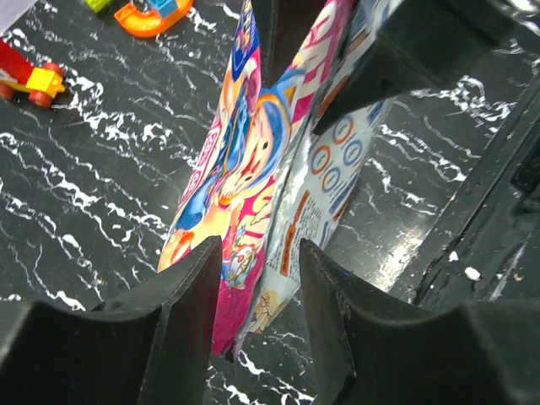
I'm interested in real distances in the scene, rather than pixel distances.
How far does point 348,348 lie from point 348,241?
1.205 feet

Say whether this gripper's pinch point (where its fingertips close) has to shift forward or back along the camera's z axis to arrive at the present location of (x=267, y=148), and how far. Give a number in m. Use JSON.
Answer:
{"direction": "forward", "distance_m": 0.050}

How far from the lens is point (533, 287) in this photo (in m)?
0.388

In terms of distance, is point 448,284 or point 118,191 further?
point 118,191

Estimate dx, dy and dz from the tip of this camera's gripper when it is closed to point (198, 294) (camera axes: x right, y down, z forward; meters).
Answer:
(-0.016, 0.006, -0.060)

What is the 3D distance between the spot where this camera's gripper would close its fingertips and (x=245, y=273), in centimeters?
3.9

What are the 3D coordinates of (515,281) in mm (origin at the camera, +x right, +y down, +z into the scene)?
(302, 91, 391)

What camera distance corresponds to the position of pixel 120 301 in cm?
7.6

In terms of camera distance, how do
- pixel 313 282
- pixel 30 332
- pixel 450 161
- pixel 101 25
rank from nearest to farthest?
1. pixel 30 332
2. pixel 313 282
3. pixel 450 161
4. pixel 101 25

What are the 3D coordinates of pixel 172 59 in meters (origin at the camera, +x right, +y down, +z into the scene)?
(-0.138, -0.221, 0.497)

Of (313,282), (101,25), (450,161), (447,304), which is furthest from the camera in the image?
(101,25)

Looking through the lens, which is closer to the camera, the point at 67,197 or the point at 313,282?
the point at 313,282

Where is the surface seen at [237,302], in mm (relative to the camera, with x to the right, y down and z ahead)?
(-15, 54, 184)

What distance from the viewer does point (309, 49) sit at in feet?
0.593

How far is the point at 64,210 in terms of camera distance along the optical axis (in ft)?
1.474

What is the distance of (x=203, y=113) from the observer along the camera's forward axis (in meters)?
0.472

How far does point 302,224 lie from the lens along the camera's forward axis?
26.2 cm

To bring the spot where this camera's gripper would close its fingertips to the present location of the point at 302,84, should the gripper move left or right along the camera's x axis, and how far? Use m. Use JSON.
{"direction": "right", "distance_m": 0.024}

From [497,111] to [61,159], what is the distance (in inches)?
24.09

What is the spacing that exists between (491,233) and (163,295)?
45.1 centimetres

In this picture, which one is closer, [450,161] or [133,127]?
[450,161]

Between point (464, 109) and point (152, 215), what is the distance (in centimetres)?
44.8

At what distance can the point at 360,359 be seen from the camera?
5.4 centimetres

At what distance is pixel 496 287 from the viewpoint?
391mm

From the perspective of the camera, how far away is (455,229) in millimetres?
414

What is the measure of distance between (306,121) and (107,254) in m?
0.351

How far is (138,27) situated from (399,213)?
0.469 m
